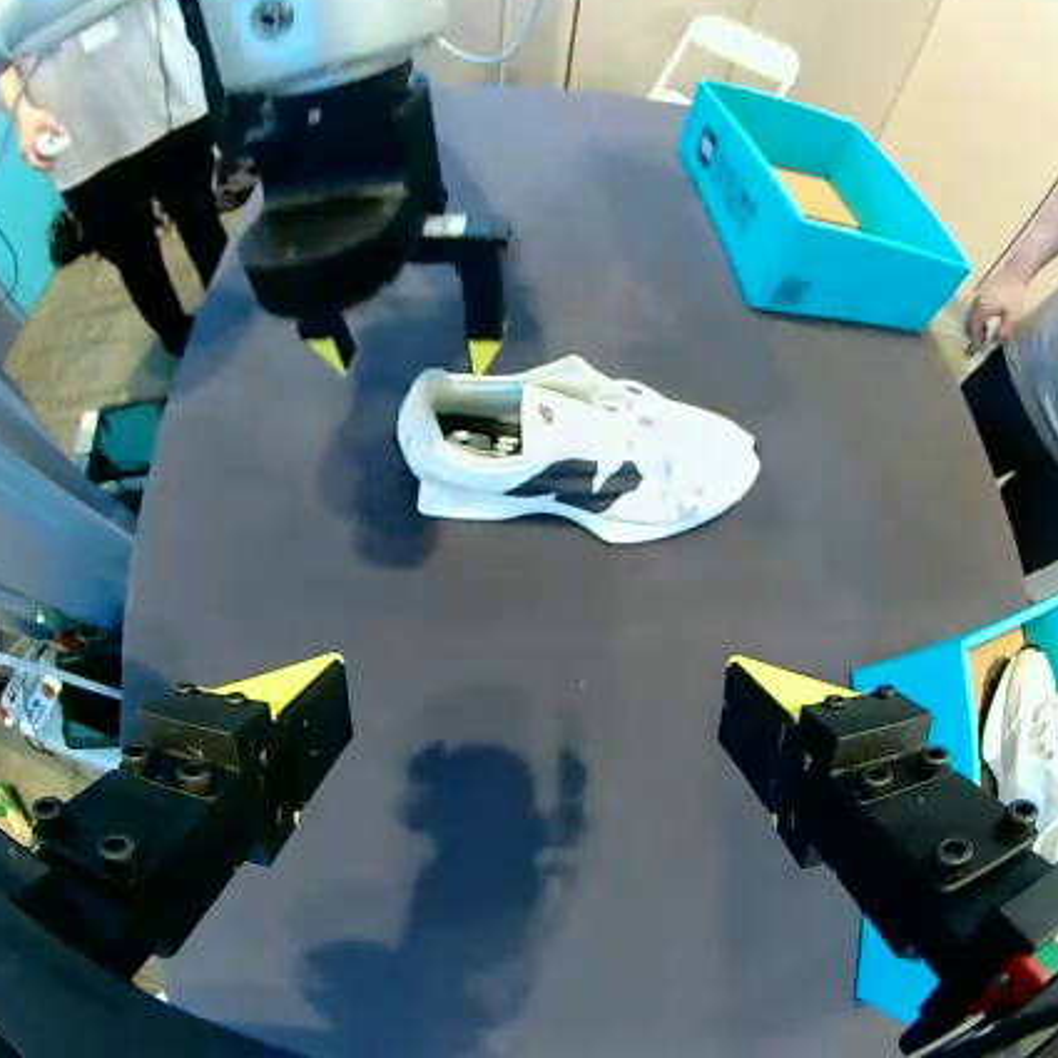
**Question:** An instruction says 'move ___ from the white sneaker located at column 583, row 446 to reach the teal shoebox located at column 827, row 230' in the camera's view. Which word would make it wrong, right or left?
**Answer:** Left.

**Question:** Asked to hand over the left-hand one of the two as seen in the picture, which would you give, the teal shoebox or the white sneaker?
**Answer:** The white sneaker.

